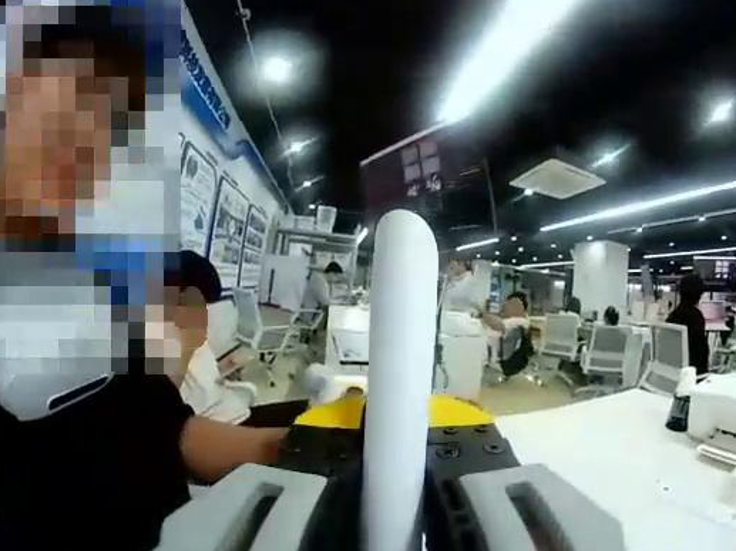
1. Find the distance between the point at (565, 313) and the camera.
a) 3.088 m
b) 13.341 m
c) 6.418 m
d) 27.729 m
a
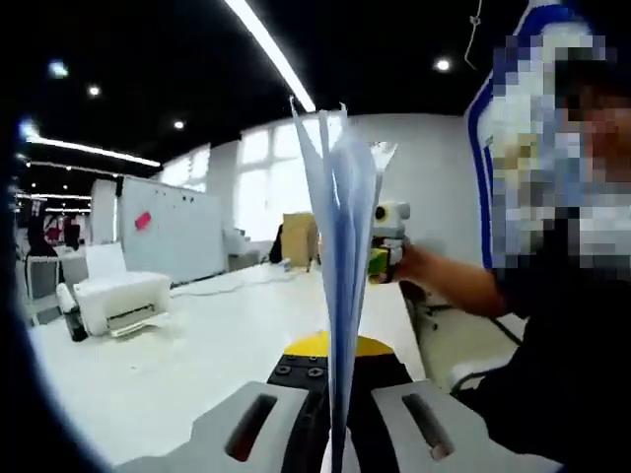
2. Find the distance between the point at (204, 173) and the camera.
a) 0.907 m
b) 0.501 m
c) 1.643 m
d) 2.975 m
d
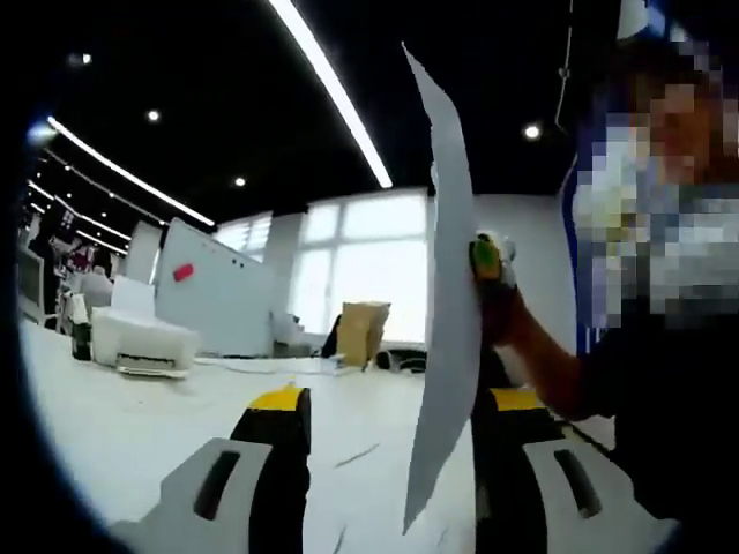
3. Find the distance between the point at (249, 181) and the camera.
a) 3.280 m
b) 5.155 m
a
